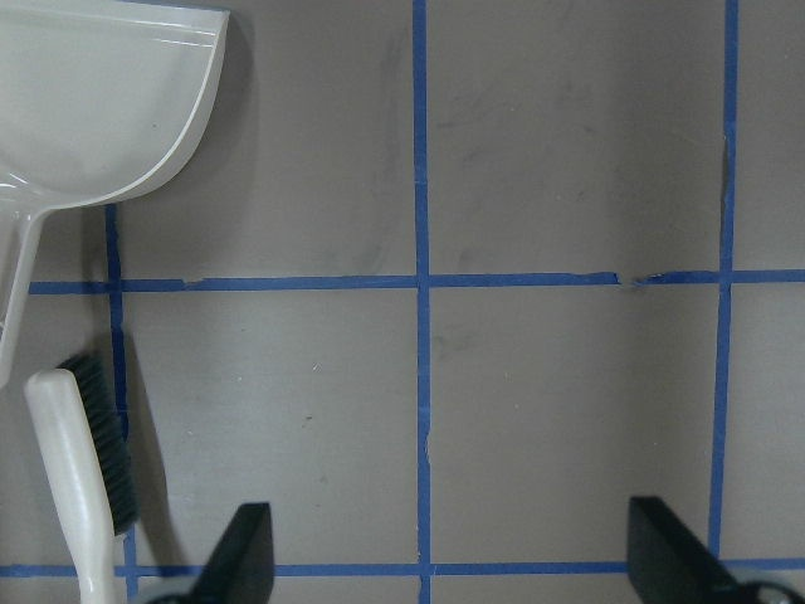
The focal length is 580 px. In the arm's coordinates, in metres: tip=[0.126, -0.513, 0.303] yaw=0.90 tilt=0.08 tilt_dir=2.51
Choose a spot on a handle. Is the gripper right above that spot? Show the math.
Handle: pixel (52, 390)
Spot straight below the gripper: (425, 365)
Offset right in the image ≈ -0.265 m
Offset up in the image ≈ -0.004 m
Image right, in the arm's axes = (cos(yaw), sin(yaw)) = (cos(0.90), sin(0.90)) = (0.622, 0.783)
Image up, in the arm's axes = (-sin(yaw), cos(yaw)) = (-0.783, 0.622)
Move = offset right × image right + offset up × image up = -0.265 × (0.622, 0.783) + (-0.004) × (-0.783, 0.622) = (-0.162, -0.210) m
Target = tip + move = (0.126, -0.513) + (-0.162, -0.210) = (-0.036, -0.723) m
Distance to move = √((-0.162)² + (-0.210)²) = 0.265 m
Lined up (within 0.02 m)? 0.265 ≥ 0.02, so no
